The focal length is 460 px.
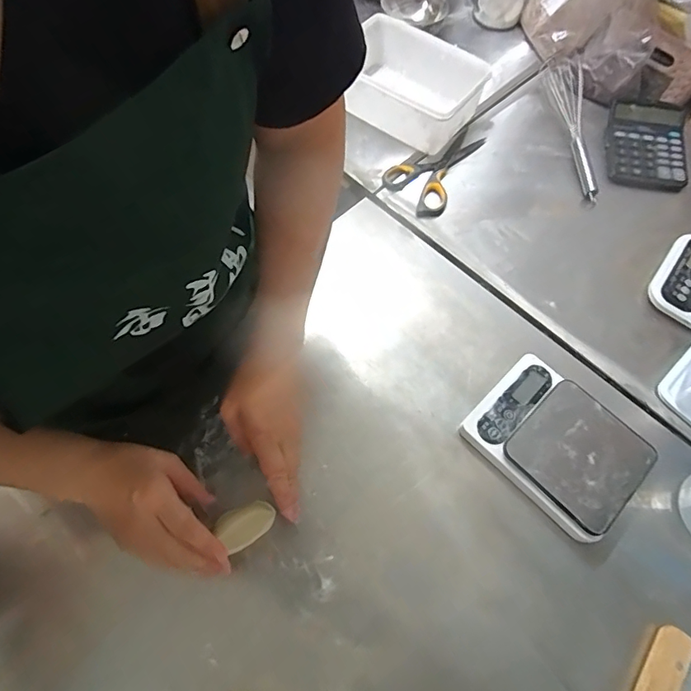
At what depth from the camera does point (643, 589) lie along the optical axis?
1.550 ft

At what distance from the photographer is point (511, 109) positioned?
2.563 feet

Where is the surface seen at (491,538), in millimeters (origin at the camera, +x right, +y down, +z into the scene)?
(151, 201, 481)

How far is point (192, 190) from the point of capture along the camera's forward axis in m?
0.267

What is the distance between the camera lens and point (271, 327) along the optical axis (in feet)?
1.430

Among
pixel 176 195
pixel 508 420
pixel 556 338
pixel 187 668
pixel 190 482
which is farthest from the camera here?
pixel 187 668

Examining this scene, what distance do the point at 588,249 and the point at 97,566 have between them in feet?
2.855

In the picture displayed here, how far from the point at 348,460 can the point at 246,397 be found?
0.161 m

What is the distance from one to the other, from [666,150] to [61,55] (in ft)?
2.746

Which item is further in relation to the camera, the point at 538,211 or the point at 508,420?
the point at 538,211

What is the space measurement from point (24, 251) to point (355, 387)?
1.251 feet

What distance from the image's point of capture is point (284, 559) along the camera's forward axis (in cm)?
46.8

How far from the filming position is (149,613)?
27.25 inches

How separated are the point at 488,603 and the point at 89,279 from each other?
1.484 feet

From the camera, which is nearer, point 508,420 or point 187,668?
point 508,420

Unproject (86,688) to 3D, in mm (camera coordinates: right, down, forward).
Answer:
(-324, 428, 578)

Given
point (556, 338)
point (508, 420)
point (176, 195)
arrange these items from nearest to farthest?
point (176, 195)
point (508, 420)
point (556, 338)

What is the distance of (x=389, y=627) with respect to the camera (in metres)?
0.446

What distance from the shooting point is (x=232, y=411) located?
1.411 ft

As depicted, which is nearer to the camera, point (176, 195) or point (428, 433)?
point (176, 195)

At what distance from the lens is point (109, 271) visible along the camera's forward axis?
26.8cm

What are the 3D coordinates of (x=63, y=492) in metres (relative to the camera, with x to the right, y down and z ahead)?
(-0.241, 0.126, 0.395)

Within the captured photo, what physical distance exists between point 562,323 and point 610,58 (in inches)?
19.94
